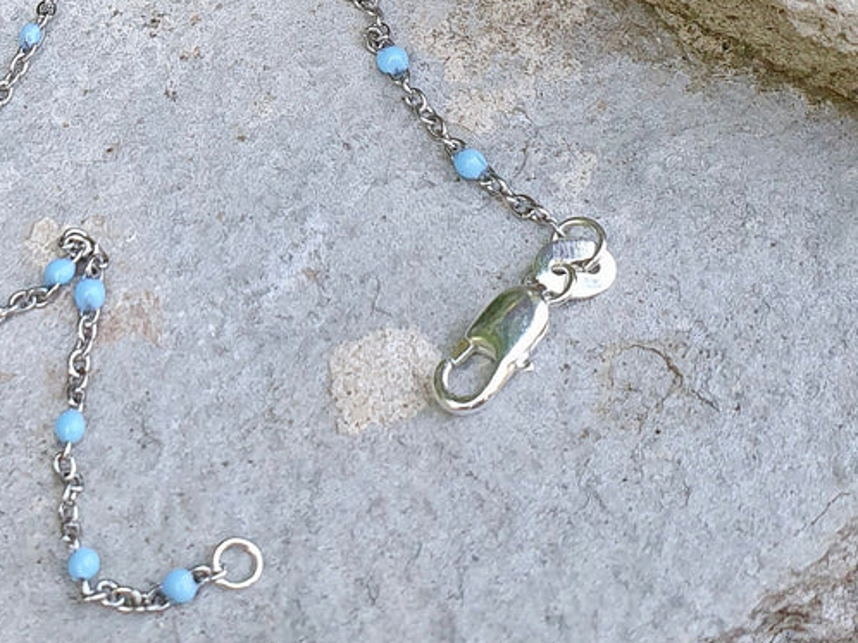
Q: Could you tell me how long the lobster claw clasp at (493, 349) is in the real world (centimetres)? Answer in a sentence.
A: The actual length of the lobster claw clasp at (493, 349) is close to 1.2 centimeters.
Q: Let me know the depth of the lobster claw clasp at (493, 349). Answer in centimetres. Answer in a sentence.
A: The depth at the lobster claw clasp at (493, 349) is 22.6 centimeters.
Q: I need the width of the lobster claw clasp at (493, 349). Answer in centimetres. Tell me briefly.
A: The lobster claw clasp at (493, 349) is roughly 0.5 centimeters across.
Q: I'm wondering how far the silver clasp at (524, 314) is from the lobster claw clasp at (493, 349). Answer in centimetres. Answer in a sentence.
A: Measured in 3D, the distance from the lobster claw clasp at (493, 349) to the silver clasp at (524, 314) is 0.4 centimeters.
